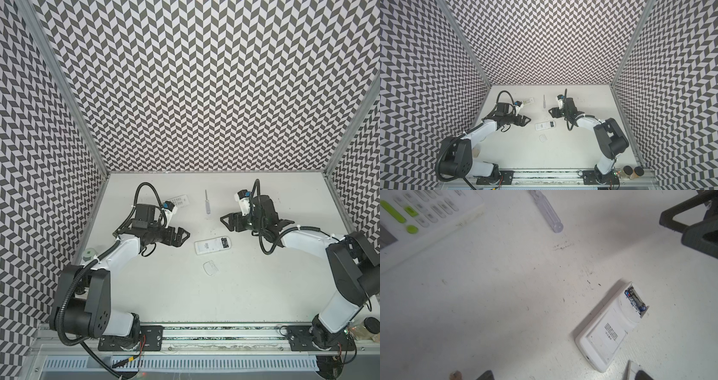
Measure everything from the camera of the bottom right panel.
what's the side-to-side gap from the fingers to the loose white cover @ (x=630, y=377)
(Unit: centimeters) 10.3 right
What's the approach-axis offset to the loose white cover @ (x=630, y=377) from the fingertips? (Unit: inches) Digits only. 2.9
